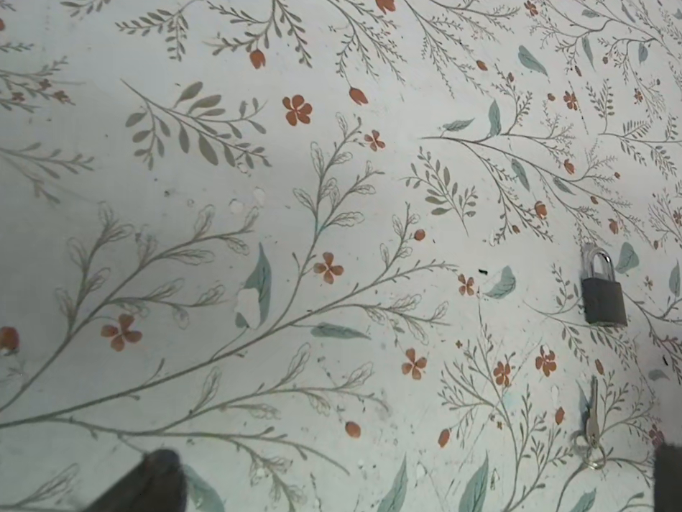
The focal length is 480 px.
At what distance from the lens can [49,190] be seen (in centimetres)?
20.5

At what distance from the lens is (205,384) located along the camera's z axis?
21.0 centimetres

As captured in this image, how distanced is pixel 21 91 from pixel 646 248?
395 millimetres

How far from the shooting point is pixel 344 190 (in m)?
0.254

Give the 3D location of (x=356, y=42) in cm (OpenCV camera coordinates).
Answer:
(0.9, -12.0, 28.1)

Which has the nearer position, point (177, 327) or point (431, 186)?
point (177, 327)

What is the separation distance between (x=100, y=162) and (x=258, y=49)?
0.304 feet

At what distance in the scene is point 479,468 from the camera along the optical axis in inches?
9.77

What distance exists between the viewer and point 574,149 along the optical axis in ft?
1.123

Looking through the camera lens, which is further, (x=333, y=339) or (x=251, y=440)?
(x=333, y=339)

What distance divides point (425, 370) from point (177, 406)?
0.113m

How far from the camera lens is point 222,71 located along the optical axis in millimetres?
243

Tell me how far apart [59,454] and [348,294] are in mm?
118

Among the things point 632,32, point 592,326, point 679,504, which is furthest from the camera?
point 632,32

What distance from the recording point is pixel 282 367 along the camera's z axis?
0.223m

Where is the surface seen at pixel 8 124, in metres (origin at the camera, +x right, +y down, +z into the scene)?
(-0.123, -0.048, 0.204)

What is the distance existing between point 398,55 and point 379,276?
0.135m

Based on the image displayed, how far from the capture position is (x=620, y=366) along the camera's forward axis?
12.07 inches

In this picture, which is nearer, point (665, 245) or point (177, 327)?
point (177, 327)

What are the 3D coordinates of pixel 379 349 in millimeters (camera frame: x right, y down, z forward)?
(20, 42, 242)

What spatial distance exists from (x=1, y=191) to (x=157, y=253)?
2.16 inches

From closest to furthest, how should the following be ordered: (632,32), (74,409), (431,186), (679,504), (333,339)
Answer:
(679,504) < (74,409) < (333,339) < (431,186) < (632,32)

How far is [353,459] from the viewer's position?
22.5cm
